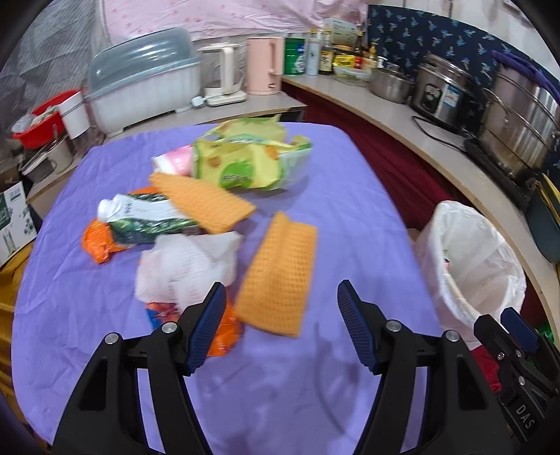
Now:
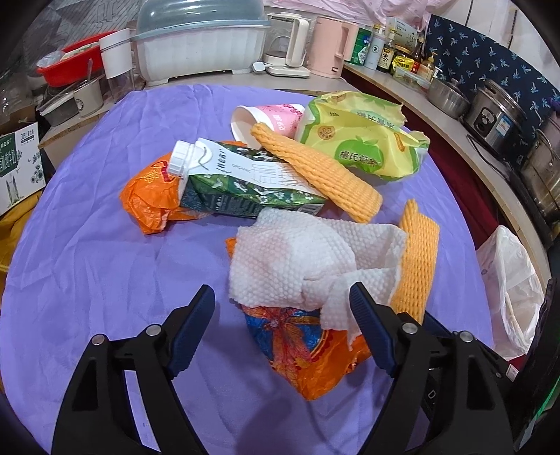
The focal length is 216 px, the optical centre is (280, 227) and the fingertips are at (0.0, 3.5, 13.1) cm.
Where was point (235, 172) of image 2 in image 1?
[137, 214]
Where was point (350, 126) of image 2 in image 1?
[230, 151]
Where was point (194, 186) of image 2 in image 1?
[113, 228]
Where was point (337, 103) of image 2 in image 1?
[221, 134]
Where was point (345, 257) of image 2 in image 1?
[201, 262]
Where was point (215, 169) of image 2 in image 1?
[123, 215]
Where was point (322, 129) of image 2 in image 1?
[210, 160]
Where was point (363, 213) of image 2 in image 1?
[217, 227]
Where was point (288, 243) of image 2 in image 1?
[161, 257]
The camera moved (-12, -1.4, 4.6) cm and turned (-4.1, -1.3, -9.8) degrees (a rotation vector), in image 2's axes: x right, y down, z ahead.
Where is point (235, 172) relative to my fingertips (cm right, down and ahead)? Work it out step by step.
Match in image 1: (137, 214)
Lens distortion: too large to triangulate
Estimated depth ~ 16.4 cm
Right of the camera ~ -3.6 cm
Down from the camera ~ -4.3 cm
Offset = (right, down, depth) - fingertips = (-3.6, -4.3, 16.4) - (0.0, 3.5, 13.1) = (-3.6, -7.8, 3.3) cm
Is that point where the fingertips would close? no
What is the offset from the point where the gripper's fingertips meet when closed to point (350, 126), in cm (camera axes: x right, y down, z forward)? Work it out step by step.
Match in image 1: (230, 151)
Lens distortion: too large to triangulate
Estimated depth ~ 21.1 cm
Right of the camera ~ 7.7 cm
Down from the camera ~ -11.2 cm
Offset = (right, down, depth) - fingertips = (7.7, -11.2, 21.1) - (0.0, 3.5, 13.1) = (7.7, -14.7, 8.0) cm
Is that point where the fingertips would close? no
